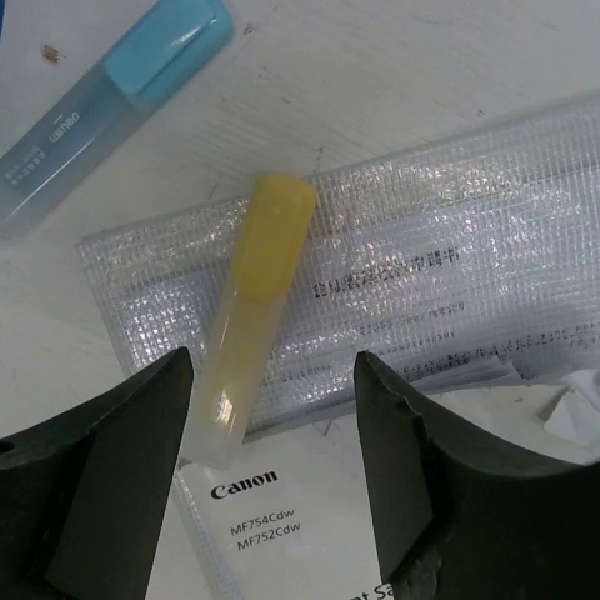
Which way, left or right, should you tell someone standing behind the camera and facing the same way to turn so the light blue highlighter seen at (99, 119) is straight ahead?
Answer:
left
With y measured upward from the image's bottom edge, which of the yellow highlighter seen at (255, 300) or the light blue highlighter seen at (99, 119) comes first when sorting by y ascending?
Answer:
the yellow highlighter
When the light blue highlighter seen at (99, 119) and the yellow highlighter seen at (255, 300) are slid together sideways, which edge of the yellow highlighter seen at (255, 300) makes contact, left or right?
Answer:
left
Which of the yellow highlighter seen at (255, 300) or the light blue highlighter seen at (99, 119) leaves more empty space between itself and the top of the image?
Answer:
the yellow highlighter
